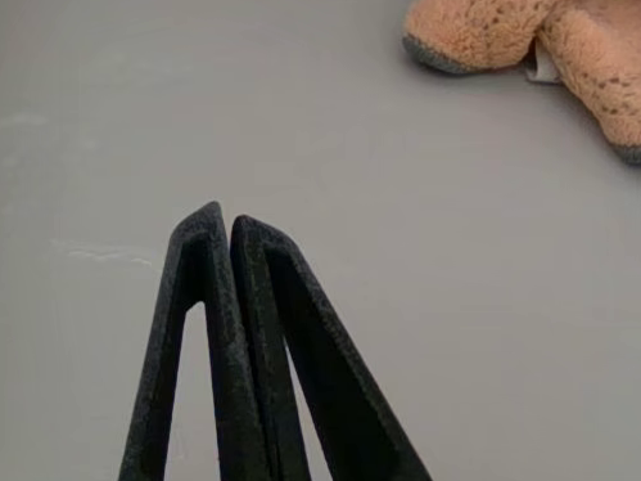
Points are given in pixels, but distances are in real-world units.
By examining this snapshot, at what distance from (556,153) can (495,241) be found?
0.147 feet

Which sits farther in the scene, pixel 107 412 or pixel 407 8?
pixel 407 8

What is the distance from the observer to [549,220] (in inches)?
10.16

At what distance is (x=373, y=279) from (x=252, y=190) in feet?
0.145

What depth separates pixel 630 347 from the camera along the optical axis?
0.232 metres

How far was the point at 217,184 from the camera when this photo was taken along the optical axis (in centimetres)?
24.4

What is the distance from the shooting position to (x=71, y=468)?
0.184 m

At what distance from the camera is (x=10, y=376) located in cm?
19.6

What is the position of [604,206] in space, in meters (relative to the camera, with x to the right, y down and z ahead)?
(0.083, -0.010, 0.265)

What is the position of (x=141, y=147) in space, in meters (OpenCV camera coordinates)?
(-0.055, -0.028, 0.248)

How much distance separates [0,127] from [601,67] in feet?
0.613

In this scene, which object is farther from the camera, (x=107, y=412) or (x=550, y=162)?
(x=550, y=162)

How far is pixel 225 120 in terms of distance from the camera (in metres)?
0.261

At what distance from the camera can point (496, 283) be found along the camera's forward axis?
24.0cm

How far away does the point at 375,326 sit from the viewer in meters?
0.224

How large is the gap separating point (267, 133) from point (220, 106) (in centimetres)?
1.8

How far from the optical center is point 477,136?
10.88 inches

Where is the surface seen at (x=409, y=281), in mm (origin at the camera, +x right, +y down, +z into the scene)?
(23, 11, 235)

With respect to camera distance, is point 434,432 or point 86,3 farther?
point 86,3

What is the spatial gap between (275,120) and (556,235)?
9.0cm

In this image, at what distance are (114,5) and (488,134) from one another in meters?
0.136
